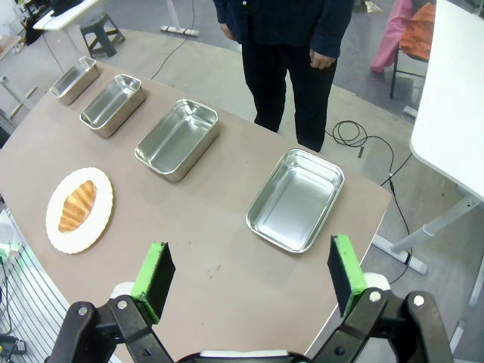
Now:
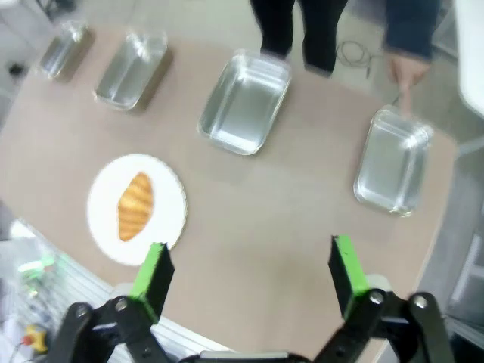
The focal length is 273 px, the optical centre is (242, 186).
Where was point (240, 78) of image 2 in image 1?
[187, 119]
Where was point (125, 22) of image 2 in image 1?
[151, 77]
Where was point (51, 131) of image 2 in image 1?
[46, 139]
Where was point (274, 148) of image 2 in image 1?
[194, 179]
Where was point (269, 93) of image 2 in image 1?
[204, 133]
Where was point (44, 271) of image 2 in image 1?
[9, 255]
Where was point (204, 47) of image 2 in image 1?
[169, 93]
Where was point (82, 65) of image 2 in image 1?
[83, 94]
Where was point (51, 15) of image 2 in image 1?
[92, 55]
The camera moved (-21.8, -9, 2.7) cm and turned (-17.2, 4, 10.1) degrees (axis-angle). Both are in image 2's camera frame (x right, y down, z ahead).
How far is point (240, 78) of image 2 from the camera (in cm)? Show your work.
In image 1: (187, 119)
Lens distortion: too large to triangulate
Depth ≈ 53.0 cm
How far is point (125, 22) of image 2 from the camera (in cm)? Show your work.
In image 1: (151, 77)
Lens distortion: too large to triangulate
Depth ≈ 168.9 cm
